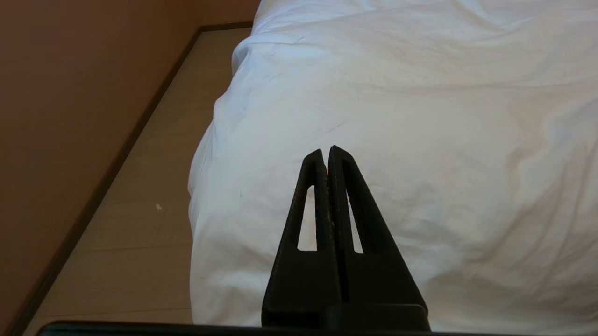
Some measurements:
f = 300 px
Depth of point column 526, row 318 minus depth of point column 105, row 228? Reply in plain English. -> -0.748 m, approximately.
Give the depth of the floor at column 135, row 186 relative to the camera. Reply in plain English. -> It's 1.162 m away.
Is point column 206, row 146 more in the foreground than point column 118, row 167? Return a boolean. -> True
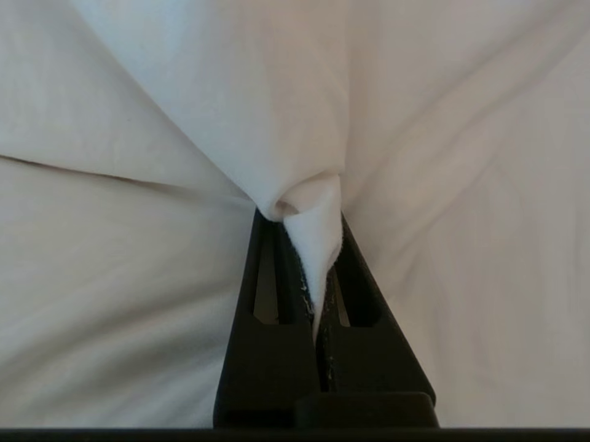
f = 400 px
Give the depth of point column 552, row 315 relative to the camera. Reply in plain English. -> It's 0.195 m away.
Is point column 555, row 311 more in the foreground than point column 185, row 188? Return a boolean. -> False
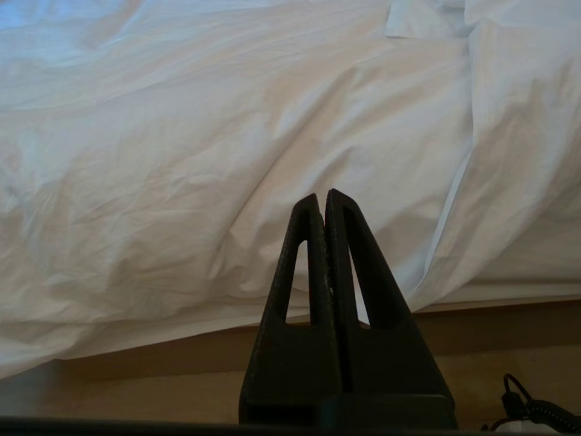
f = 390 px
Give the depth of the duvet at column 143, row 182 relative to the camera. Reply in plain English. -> It's 0.361 m away.
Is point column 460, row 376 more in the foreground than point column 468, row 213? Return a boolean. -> False
